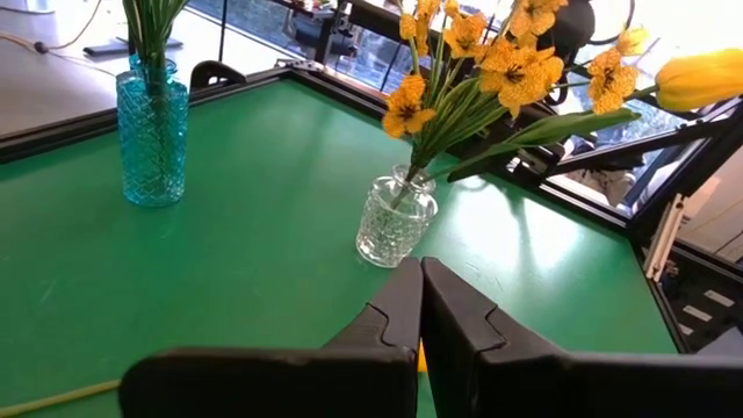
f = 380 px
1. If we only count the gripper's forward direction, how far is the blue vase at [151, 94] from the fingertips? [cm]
Close to 23.2 centimeters.
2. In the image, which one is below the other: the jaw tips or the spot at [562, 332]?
In the image, the spot at [562, 332] is below the jaw tips.
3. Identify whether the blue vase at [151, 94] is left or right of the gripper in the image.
left
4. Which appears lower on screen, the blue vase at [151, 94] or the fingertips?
In the picture, the fingertips appear lower than the blue vase at [151, 94].
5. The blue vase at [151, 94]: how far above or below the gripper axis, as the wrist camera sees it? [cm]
Shift 4.3 centimeters up to line up.
